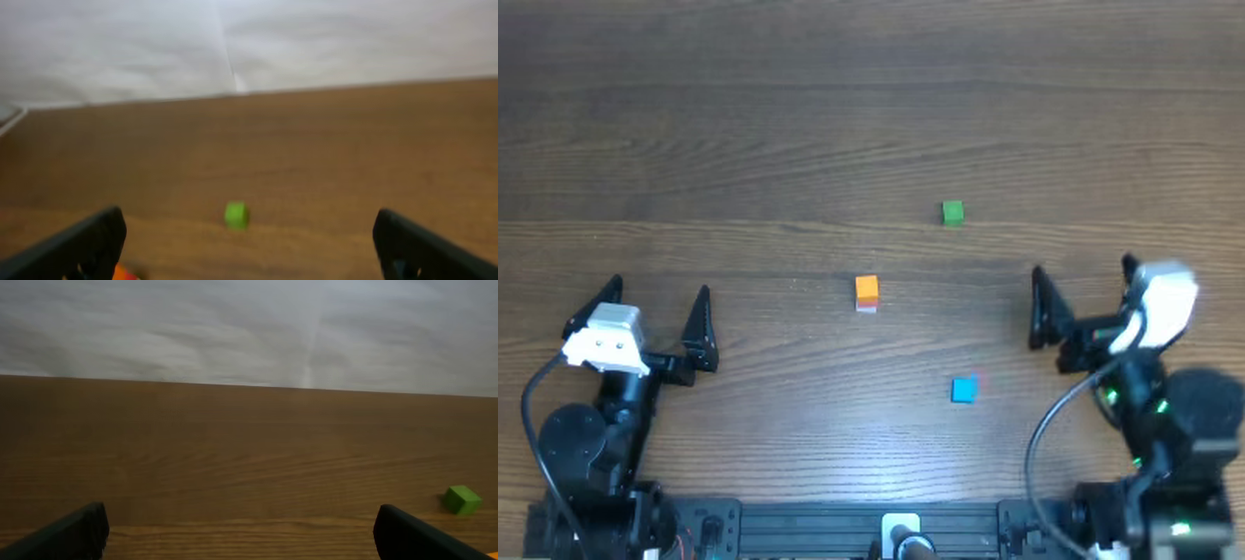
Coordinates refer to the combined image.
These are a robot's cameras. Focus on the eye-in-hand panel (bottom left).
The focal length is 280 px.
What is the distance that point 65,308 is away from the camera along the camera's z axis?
1.687ft

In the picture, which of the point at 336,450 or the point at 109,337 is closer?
the point at 336,450

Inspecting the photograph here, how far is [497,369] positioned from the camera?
29.59 inches

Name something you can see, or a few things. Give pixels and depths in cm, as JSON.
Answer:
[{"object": "green cube", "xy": [463, 499], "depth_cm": 36.0}]

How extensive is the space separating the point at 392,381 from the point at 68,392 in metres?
0.745

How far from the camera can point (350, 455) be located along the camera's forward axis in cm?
45.7

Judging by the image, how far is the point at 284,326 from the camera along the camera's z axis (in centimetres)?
60.1

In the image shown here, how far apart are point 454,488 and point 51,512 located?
1.620ft

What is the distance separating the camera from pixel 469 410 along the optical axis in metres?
0.694

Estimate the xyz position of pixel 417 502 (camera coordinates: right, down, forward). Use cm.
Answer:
(22.5, 11.1, 38.0)

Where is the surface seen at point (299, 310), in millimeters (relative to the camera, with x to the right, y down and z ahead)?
(106, -232, 589)

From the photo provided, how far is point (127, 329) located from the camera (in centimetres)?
55.4

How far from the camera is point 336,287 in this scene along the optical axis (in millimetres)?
576

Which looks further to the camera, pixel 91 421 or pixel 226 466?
pixel 91 421

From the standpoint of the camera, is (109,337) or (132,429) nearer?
(132,429)

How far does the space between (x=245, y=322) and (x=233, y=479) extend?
355 millimetres

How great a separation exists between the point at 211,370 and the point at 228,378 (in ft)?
0.147

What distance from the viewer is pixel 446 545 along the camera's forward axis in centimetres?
6.8
